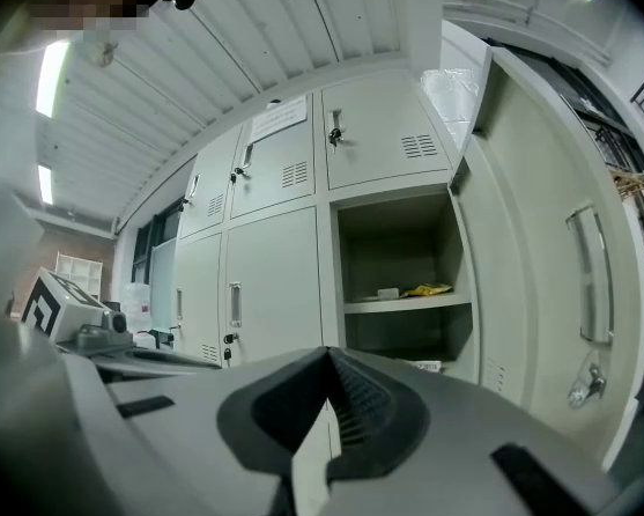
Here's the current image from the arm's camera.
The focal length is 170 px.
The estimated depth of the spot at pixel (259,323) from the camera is 36.4 cm.
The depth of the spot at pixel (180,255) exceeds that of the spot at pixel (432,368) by 18.5 cm.
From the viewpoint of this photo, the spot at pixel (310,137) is 41.7 cm away.
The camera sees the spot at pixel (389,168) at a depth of 32.4 cm.
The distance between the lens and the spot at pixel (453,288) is 42.1 cm.
